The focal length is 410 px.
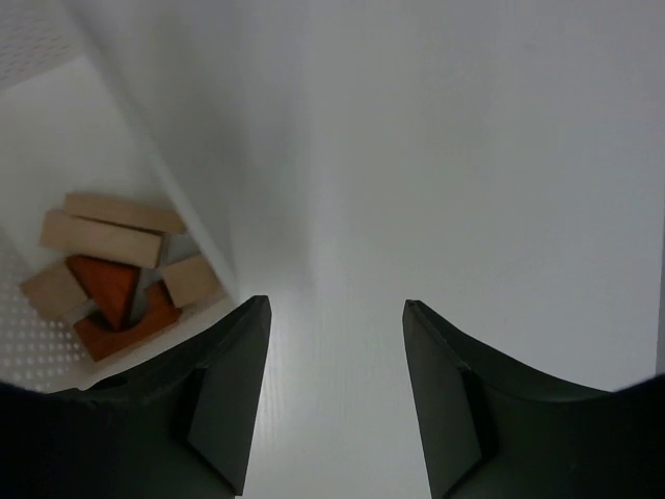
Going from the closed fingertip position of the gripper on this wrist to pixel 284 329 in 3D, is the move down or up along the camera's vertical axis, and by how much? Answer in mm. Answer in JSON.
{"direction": "down", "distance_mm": 39}

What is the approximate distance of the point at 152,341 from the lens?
303mm

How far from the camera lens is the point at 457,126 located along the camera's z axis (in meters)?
0.36

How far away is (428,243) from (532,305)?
127 millimetres

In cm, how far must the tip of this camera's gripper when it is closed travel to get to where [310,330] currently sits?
19.7

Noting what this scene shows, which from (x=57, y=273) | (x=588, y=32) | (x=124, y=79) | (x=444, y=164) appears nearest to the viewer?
(x=57, y=273)

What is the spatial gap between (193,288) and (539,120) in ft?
1.13

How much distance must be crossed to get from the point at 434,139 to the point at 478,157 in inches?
1.81

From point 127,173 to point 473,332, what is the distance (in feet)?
1.05

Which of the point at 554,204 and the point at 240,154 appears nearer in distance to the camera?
the point at 240,154

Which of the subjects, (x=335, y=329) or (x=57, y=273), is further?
(x=335, y=329)

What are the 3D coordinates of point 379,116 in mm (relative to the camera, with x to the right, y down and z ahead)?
(34, -116, 345)

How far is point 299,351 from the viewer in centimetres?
33.9

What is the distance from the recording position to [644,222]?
42.5 cm

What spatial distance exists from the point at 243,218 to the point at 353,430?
8.06 inches

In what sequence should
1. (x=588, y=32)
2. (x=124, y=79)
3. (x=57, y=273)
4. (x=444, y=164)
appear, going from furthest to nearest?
(x=588, y=32) → (x=444, y=164) → (x=124, y=79) → (x=57, y=273)

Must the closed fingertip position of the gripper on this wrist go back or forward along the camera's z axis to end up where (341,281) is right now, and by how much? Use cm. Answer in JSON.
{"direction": "forward", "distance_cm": 19.6}

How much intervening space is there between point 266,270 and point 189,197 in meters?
0.08

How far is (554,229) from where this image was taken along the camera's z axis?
1.300 feet

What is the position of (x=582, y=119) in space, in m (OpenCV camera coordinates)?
(0.238, -0.133, 0.397)

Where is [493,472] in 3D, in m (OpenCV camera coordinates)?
(0.026, 0.036, 0.068)

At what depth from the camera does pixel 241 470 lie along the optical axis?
11.6cm

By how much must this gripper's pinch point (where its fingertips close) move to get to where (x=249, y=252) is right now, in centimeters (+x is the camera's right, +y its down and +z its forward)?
(-6.9, -2.3, 17.6)

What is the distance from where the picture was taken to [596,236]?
0.41m

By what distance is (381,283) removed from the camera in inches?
13.94

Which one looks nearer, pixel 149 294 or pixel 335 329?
pixel 149 294

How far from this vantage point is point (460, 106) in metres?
0.36
